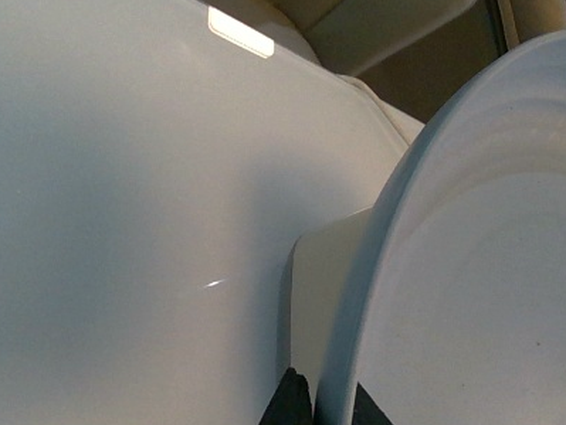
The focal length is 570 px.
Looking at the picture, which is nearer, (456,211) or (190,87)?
(456,211)

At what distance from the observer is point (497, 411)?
13.4 centimetres

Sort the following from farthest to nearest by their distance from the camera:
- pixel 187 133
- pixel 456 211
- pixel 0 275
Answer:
1. pixel 187 133
2. pixel 0 275
3. pixel 456 211

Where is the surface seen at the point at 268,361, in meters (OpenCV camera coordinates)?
(-0.012, 0.127, 0.471)

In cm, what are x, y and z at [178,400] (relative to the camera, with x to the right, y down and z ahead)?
(-7.8, 14.0, 40.7)

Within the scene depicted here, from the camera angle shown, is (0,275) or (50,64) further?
(50,64)

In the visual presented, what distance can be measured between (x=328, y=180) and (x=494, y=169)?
1.523 ft

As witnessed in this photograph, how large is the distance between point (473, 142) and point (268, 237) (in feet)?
1.290

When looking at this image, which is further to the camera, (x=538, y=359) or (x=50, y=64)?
(x=50, y=64)

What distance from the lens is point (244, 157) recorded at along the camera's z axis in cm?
54.1

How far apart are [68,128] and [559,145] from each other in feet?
1.204

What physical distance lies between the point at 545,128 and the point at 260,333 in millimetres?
358

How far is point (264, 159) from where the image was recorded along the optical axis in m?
0.557

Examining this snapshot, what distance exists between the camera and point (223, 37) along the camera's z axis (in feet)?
1.913

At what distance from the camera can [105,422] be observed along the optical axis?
36.8 cm

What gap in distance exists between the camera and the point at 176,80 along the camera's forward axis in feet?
1.713

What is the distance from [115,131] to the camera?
46.0 cm

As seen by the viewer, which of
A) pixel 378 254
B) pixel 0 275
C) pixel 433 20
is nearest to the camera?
pixel 378 254

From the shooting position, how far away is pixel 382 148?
0.696 metres

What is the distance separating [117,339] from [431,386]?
0.315 m

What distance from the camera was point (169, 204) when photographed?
18.38 inches

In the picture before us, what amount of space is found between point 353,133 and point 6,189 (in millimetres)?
399

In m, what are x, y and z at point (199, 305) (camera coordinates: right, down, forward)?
(-0.067, 0.075, 0.449)
